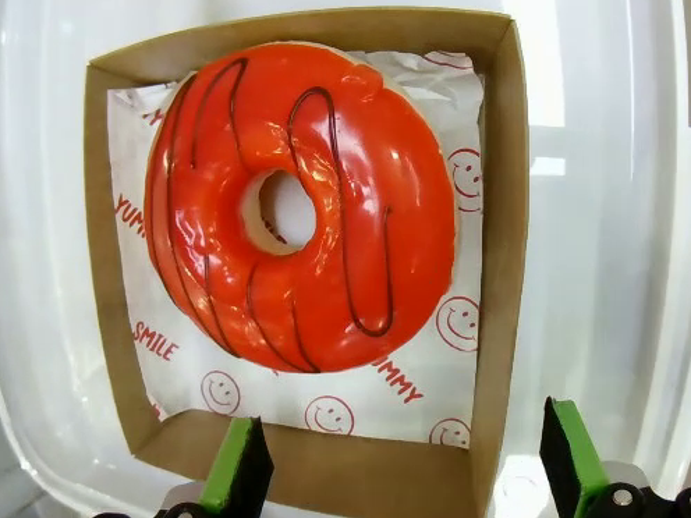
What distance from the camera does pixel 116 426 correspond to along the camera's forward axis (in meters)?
0.22

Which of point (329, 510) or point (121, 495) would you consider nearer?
point (329, 510)

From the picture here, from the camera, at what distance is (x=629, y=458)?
0.431 ft

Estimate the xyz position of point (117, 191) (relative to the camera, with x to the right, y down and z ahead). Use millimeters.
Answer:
(-80, -24, 165)

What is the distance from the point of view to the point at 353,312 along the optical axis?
0.419 feet

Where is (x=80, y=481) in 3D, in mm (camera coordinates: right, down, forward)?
(-140, 115, 221)

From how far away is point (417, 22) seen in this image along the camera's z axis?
0.379ft

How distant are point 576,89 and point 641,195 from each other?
36mm

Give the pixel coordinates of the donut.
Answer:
(374, 220)

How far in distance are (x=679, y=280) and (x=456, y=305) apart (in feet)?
0.22

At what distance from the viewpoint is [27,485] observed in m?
0.23

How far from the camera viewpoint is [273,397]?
181mm

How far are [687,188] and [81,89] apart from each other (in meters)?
0.22

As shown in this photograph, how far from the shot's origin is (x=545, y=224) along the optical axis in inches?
5.48

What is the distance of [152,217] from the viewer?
141mm

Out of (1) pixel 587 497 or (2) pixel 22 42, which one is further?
(2) pixel 22 42

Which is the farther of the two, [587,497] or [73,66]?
[73,66]

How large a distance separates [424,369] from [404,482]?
0.04 metres
